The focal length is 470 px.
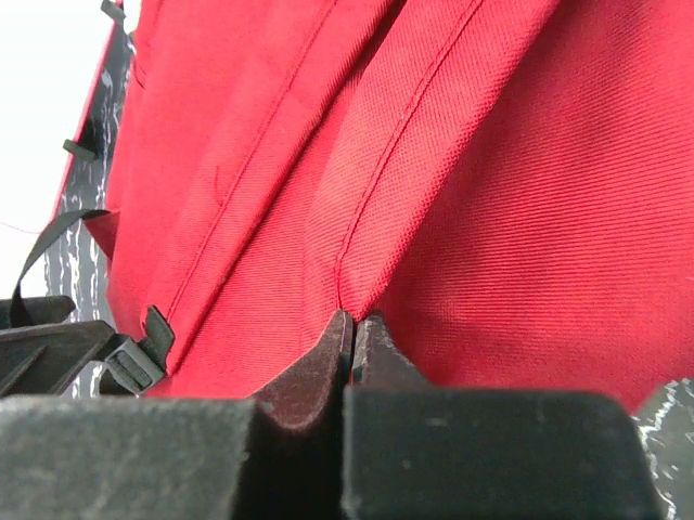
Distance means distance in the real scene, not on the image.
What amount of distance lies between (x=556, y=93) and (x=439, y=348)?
0.088m

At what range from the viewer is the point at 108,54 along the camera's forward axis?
0.485 metres

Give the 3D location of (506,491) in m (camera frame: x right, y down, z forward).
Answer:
(0.010, 0.015, 0.029)

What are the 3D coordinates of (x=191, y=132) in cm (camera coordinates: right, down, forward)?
(-8.2, -6.7, 25.5)

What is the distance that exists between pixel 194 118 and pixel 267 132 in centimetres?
6.5

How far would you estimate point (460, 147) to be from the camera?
0.123 metres

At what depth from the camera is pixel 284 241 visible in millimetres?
212

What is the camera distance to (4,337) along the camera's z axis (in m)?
0.253

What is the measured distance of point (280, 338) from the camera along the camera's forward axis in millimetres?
218

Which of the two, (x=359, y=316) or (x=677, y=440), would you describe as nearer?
(x=359, y=316)

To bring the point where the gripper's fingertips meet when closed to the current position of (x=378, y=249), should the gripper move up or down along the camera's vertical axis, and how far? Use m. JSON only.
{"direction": "up", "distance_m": 0.022}

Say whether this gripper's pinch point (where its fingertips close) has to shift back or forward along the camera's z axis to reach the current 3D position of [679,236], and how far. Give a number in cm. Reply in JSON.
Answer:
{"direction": "back", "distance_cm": 2.4}

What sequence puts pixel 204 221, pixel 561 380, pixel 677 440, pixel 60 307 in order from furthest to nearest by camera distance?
pixel 60 307 → pixel 204 221 → pixel 677 440 → pixel 561 380

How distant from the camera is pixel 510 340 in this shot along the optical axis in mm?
153

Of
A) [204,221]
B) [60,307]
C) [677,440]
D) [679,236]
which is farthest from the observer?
[60,307]

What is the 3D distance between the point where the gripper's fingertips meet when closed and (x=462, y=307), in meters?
0.036

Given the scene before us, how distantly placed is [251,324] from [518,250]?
0.136 meters

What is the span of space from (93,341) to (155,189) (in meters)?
0.097

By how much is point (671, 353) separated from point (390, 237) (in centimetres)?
9.5

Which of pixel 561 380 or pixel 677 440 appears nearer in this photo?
pixel 561 380

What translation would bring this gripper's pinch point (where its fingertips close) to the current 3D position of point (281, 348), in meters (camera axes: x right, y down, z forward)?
(-0.033, 0.021, 0.068)

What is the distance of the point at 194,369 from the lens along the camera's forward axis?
266 millimetres

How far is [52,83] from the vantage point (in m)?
0.489

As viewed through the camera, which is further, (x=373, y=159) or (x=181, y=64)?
(x=181, y=64)

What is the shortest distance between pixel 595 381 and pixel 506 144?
0.082 metres

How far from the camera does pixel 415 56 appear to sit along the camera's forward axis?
13.2 centimetres

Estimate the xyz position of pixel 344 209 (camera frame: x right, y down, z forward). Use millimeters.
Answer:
(-1, -16, 146)
